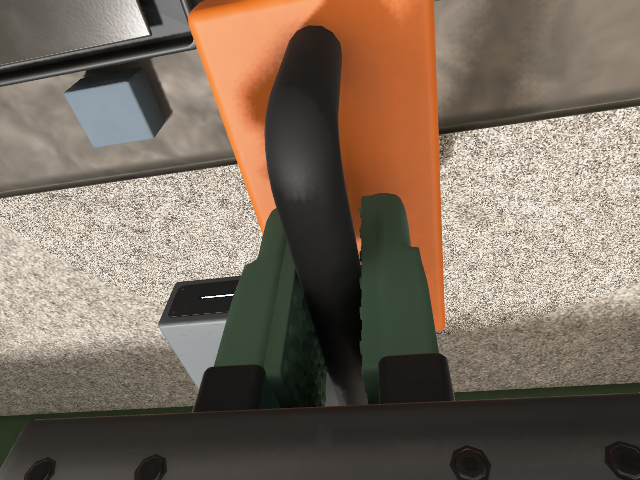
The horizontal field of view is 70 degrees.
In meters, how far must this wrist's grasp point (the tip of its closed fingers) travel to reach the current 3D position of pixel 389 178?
0.026

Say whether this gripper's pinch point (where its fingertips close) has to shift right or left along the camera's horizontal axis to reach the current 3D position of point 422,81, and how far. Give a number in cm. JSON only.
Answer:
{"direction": "right", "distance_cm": 1.9}

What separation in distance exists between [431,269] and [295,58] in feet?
0.303

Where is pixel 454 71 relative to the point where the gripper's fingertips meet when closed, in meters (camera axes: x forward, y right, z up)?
(0.379, 0.143, 0.191)

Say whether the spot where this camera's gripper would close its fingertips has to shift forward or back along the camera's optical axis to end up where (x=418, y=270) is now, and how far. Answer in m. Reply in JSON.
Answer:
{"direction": "back", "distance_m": 0.038}

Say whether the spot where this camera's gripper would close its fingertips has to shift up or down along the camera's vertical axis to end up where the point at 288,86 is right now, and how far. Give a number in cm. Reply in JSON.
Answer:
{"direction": "up", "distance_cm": 3.1}

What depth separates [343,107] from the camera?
0.124 metres

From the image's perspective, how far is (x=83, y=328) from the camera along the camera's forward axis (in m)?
2.034

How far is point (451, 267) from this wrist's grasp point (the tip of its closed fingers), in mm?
1612

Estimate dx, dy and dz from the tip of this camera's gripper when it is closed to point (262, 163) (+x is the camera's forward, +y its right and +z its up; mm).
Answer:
(6, -24, 26)

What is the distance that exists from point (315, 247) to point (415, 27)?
6.2 centimetres

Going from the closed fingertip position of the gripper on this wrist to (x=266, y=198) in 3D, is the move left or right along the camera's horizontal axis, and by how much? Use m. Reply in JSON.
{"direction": "left", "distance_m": 0.024}

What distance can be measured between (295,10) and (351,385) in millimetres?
93

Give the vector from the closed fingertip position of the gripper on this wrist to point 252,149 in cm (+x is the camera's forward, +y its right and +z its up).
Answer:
(0.3, -2.7, 3.0)

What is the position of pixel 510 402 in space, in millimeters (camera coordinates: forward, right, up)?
(62, 26, -22)

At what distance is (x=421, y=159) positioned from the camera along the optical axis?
0.133 metres

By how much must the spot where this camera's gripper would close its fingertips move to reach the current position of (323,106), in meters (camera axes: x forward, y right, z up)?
(-0.049, -0.006, 0.027)

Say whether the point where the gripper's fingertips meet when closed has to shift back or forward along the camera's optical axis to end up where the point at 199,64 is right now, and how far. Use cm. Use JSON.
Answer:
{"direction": "forward", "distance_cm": 39.1}

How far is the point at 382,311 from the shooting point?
0.282ft

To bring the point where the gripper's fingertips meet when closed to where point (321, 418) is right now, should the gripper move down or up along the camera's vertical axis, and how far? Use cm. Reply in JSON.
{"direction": "down", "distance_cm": 2.2}
